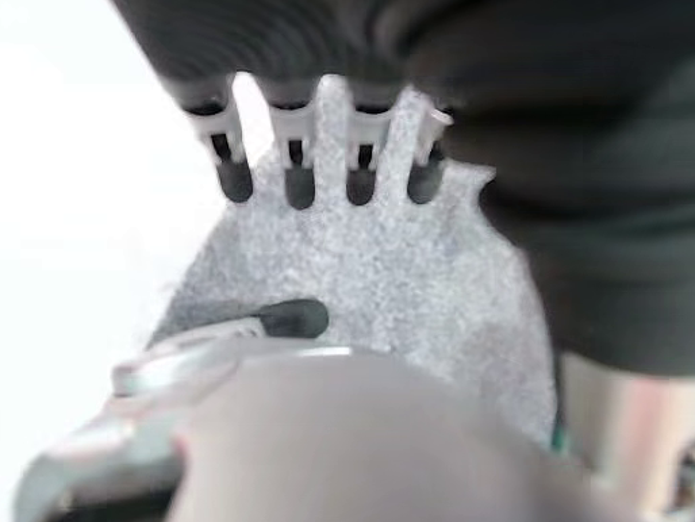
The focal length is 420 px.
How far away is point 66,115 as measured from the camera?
0.708 meters

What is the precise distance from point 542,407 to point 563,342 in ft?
2.433

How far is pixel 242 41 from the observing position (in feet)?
0.214

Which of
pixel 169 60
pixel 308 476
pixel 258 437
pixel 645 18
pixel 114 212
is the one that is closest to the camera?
pixel 645 18

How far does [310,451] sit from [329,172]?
0.662 meters

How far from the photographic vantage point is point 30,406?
613 mm

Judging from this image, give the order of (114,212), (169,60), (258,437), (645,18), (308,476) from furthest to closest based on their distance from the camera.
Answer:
(114,212)
(258,437)
(308,476)
(169,60)
(645,18)

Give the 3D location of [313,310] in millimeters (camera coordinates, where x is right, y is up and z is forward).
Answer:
(-54, -78, 662)

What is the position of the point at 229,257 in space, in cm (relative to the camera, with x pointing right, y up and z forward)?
(-19.4, 0.6, 68.8)

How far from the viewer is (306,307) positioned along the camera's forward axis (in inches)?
26.03

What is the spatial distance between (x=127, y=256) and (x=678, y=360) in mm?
729

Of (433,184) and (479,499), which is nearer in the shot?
(479,499)

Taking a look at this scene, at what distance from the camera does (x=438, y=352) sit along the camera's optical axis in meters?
0.698

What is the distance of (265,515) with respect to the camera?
0.292 ft

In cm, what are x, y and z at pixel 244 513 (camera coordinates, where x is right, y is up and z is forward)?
(-2.3, -5.7, 9.1)

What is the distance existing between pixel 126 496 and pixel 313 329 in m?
0.539

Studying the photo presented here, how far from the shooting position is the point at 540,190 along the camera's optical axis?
51 mm

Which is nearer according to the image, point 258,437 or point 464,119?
point 464,119

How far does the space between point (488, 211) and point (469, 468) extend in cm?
7.2

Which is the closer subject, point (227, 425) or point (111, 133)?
point (227, 425)

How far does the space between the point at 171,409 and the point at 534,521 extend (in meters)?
0.131

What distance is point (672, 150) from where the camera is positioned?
0.042 meters

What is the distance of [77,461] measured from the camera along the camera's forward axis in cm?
13.7
